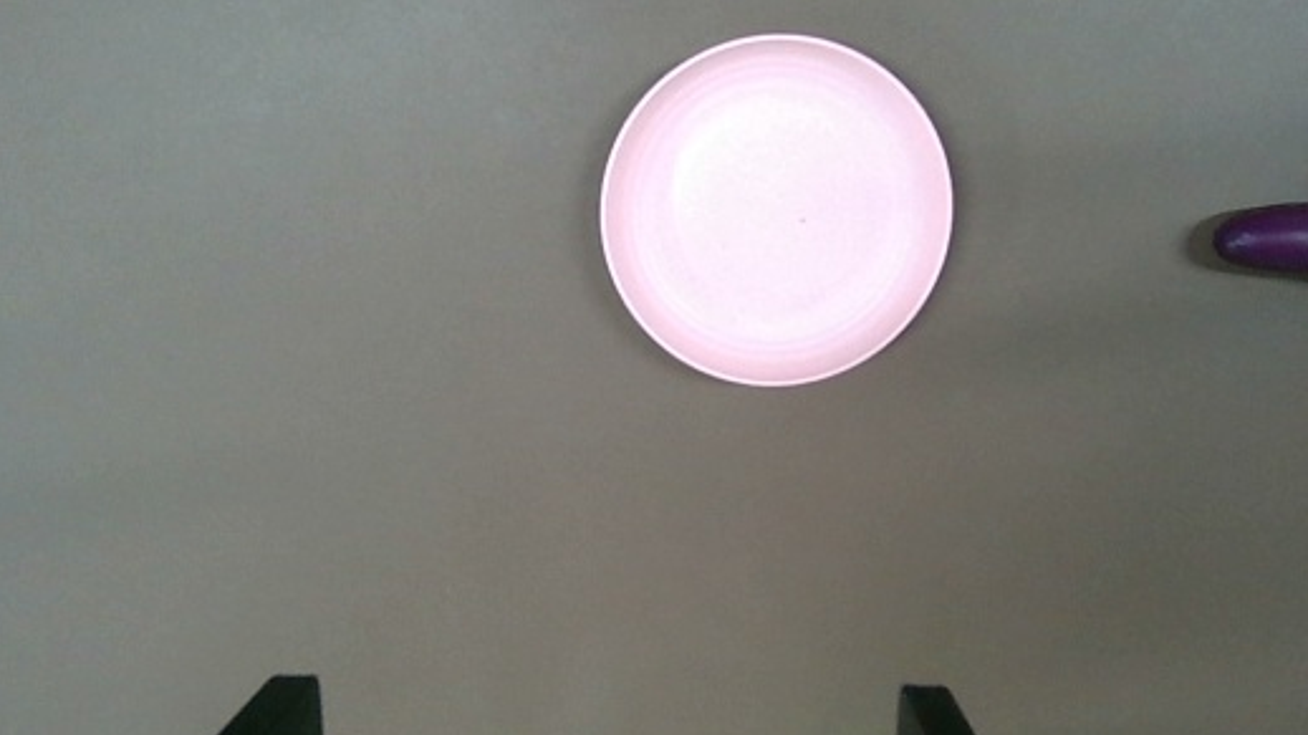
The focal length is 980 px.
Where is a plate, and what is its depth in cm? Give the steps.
Position in the image: (778, 170)
Endpoints: (776, 36), (776, 385)
Size in the image = 385 - 36 = 349 px
Real size ~ 19.8 cm
Depth = focal length * real size / size in the image = 980 * 19.8 / 349 = 55.6 cm
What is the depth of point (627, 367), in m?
0.609
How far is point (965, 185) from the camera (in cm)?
56.9
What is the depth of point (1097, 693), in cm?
65.6
